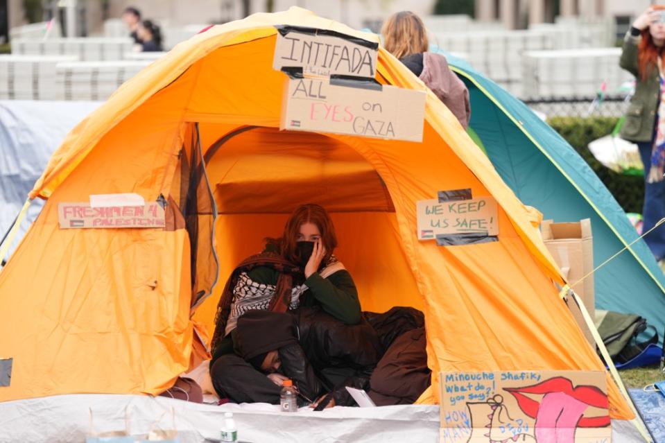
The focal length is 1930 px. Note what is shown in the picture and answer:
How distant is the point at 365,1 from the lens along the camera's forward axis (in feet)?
180

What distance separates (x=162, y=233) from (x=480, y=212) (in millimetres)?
1331

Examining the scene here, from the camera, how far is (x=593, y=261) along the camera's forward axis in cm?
1089

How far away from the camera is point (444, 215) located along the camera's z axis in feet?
26.4

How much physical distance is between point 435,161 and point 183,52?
1.29 metres

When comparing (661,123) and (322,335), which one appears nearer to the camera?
(322,335)

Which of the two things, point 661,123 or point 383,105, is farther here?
point 661,123

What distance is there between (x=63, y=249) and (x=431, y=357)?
5.21 feet

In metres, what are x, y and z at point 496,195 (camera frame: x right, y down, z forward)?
(0.65, -0.10, 7.68)

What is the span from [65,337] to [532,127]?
460 centimetres

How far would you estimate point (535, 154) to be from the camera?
11.9 meters

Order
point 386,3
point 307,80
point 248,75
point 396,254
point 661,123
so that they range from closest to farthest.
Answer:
point 307,80, point 248,75, point 396,254, point 661,123, point 386,3

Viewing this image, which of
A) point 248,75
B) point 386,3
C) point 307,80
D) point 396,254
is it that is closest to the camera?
point 307,80

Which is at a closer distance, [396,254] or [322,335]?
[322,335]

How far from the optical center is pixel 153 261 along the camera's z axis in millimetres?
8062

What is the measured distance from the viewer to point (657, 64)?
13.2m

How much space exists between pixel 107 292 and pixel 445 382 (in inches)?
56.5

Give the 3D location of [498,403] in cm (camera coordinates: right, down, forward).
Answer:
(67, 73, 778)

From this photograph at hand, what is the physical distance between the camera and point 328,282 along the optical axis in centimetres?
924

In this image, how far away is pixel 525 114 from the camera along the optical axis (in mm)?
11711

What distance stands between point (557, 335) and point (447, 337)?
478 mm

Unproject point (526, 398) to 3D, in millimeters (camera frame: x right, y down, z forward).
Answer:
(779, 710, 7762)

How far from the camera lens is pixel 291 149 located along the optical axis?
11.1 m
